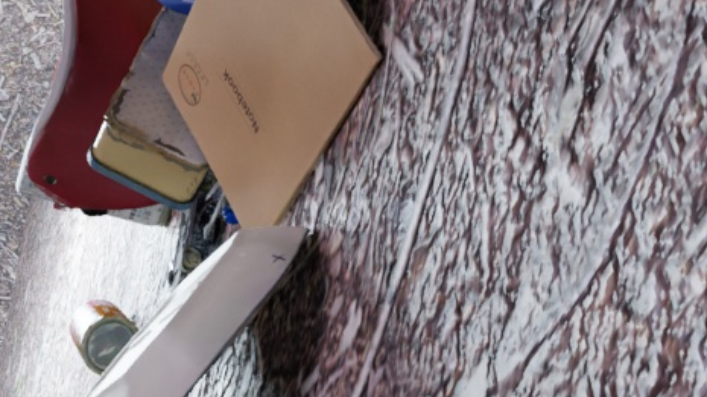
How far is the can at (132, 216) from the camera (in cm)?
133.3
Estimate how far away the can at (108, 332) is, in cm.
134.2
